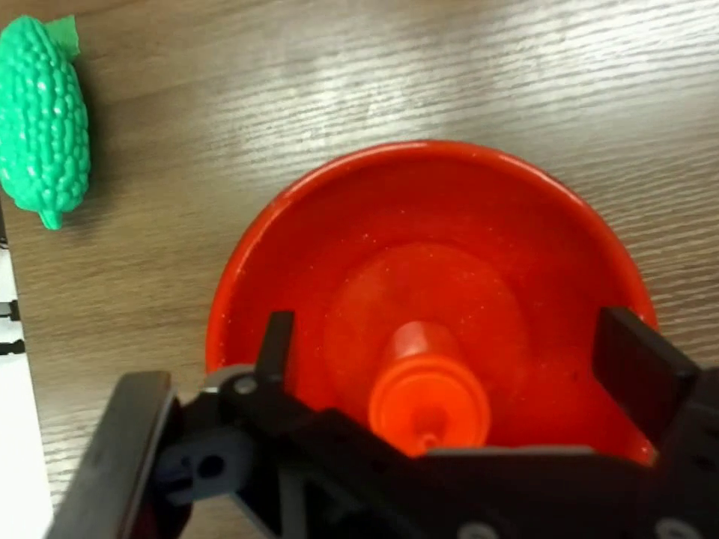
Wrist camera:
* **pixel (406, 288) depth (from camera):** 25.1 centimetres
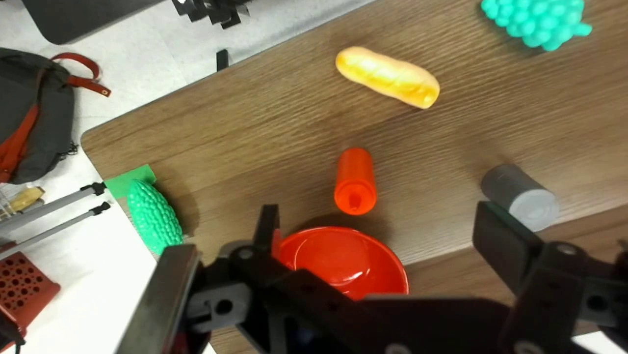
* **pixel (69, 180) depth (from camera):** 120.1 centimetres
